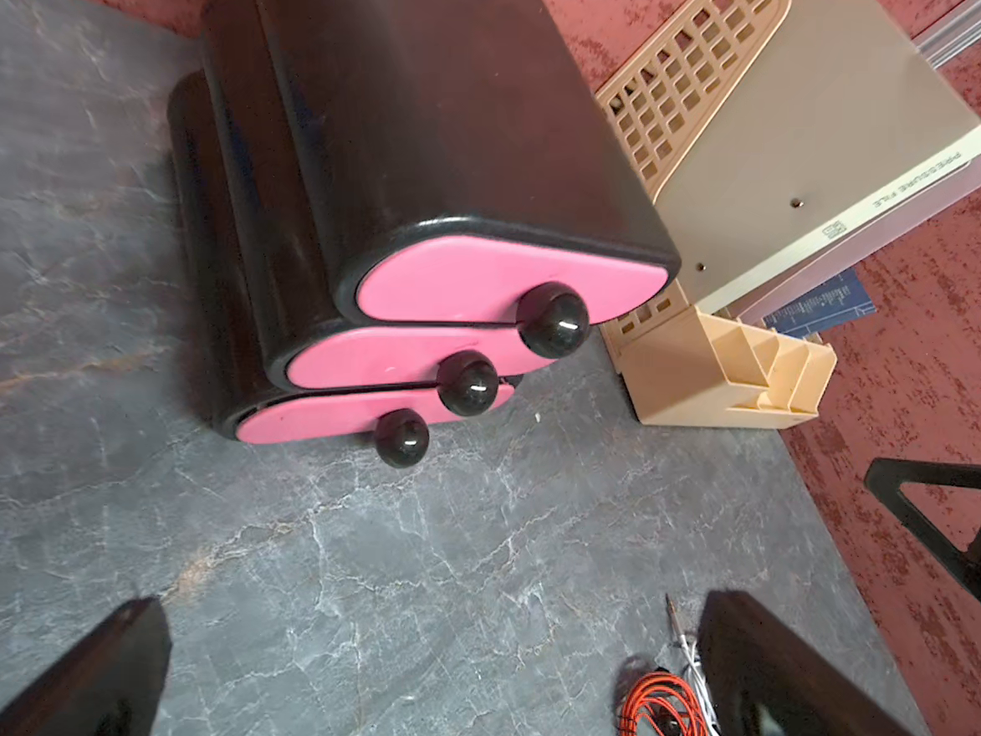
(1) Grasp planning: width of the round black knob at pixel (550, 315)?
Solution: 0.028 m
(2) Need depth of the round black knob at pixel (550, 315) from the camera.
Solution: 0.229 m
